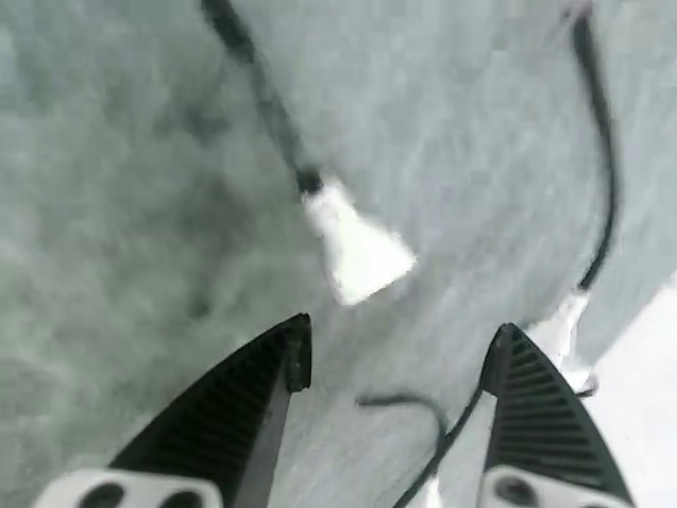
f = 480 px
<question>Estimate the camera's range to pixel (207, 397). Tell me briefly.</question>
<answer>The camera is separated from pixel (207, 397) by 9.6 cm.</answer>
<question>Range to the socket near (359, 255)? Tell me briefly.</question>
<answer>The socket near (359, 255) sits 16.1 cm from the camera.</answer>
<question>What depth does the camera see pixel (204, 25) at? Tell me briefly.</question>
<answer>Seen from the camera, pixel (204, 25) lies at a depth of 9.5 cm.</answer>
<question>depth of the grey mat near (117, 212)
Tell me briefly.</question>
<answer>The estimated depth of the grey mat near (117, 212) from the camera is 10.9 cm.</answer>
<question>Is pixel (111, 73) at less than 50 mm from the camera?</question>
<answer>No.</answer>
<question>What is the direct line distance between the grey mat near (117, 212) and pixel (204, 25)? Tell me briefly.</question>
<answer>The distance of the grey mat near (117, 212) from pixel (204, 25) is about 4.5 cm.</answer>
